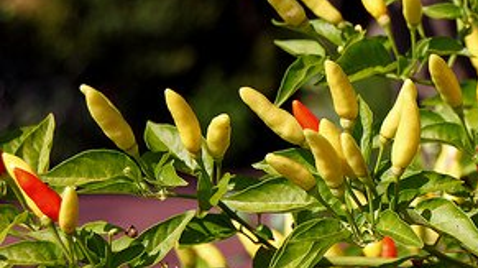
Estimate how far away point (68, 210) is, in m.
1.238
